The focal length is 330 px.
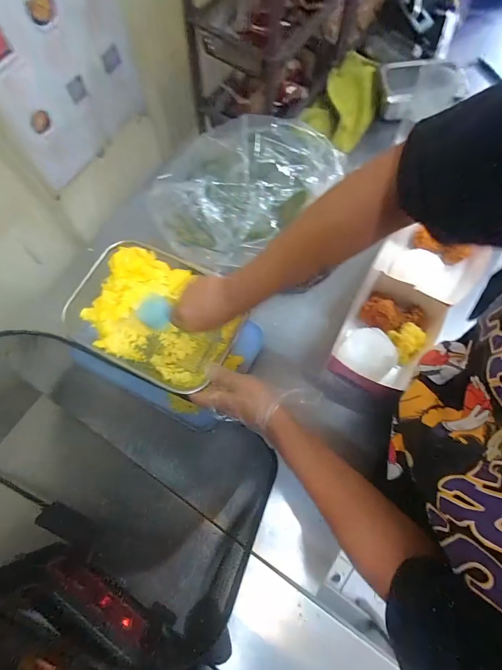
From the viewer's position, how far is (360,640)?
440mm

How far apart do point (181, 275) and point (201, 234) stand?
0.251ft

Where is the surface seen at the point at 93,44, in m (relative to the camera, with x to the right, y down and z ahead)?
(-0.283, -0.504, 0.649)

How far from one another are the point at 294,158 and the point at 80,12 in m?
0.423

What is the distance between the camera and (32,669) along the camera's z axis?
31.5 cm

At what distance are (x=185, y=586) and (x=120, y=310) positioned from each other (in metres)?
0.453

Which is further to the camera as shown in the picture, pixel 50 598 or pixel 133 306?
pixel 133 306

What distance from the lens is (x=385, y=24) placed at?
804 millimetres

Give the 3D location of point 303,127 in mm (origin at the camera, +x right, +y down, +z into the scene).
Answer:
(83, -335, 607)

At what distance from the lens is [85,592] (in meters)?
0.402

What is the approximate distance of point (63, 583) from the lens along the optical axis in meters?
0.400

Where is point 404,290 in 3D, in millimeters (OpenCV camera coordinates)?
(253, -68, 579)

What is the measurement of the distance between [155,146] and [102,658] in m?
0.955

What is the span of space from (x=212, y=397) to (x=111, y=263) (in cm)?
32.5

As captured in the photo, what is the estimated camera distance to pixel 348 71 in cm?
78.2

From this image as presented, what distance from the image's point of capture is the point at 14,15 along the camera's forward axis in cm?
53.7

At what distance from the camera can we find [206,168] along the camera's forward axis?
0.601 m

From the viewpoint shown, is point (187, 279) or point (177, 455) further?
point (187, 279)

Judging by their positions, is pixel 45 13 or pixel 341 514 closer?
pixel 341 514

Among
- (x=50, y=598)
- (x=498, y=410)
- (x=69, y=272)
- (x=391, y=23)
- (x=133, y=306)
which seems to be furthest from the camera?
(x=391, y=23)

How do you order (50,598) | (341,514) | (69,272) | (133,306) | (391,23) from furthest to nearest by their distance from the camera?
(391,23), (69,272), (133,306), (50,598), (341,514)

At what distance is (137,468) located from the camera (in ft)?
1.655

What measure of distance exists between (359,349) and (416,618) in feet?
1.190
